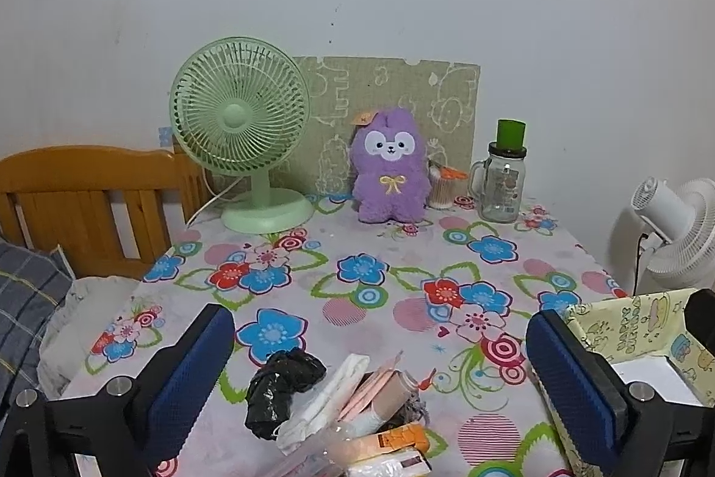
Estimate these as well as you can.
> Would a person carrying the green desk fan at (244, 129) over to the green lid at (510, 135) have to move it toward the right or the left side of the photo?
Right
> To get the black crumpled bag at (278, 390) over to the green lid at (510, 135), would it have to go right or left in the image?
Right
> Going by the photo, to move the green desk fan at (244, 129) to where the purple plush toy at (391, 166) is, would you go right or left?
Right
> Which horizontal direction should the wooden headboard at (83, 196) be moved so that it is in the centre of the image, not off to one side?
Right
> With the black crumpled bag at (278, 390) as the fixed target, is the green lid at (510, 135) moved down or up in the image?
Down
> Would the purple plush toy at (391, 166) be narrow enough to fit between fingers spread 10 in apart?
Yes
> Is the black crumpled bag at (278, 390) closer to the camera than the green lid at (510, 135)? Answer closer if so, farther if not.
Closer
